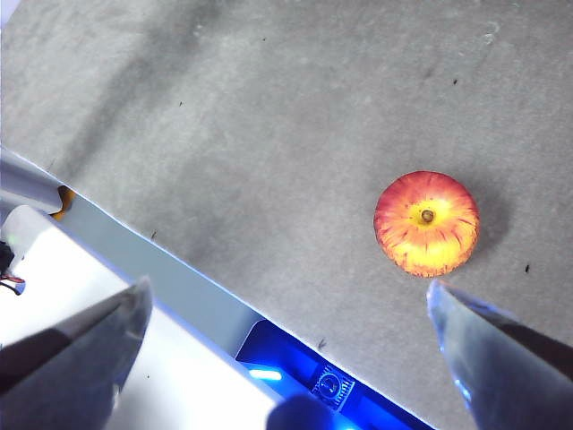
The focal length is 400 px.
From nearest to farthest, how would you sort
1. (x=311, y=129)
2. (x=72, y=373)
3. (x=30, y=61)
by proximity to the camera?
(x=72, y=373)
(x=311, y=129)
(x=30, y=61)

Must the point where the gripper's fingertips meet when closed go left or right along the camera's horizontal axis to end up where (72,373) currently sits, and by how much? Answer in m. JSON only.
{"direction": "left", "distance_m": 0.040}

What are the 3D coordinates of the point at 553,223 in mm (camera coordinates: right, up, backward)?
(186, -7, -290)

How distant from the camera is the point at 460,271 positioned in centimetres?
30.5

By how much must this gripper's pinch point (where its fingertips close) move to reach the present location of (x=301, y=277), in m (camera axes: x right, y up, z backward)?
(0.007, -0.030, -0.222)

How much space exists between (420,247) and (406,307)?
7.4cm

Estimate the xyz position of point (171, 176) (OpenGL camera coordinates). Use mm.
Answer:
(-137, 41, -452)

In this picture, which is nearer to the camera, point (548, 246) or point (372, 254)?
point (548, 246)

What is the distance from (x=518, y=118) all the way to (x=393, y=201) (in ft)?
0.45

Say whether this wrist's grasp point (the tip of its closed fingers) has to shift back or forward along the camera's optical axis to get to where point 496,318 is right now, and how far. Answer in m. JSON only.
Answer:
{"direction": "back", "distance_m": 0.050}

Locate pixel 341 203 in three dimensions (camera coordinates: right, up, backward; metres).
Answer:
(0.043, 0.009, -0.360)

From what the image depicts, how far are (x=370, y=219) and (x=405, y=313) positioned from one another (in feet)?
0.27

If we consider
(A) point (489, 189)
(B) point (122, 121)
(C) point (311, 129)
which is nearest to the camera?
(A) point (489, 189)

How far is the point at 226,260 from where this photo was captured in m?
0.39

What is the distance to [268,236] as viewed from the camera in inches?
14.99

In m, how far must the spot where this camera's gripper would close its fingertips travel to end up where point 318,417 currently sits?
0.18

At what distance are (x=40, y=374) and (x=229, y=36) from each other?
479 mm

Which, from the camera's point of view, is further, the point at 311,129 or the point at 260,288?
the point at 311,129

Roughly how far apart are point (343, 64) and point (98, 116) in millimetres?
336

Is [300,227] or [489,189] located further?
[300,227]

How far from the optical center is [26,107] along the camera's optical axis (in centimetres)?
61.9

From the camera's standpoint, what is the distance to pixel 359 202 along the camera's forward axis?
354mm

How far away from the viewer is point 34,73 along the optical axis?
0.64m

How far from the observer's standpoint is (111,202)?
0.48 m

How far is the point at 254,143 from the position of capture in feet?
1.37

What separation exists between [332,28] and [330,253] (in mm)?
237

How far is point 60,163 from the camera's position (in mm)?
542
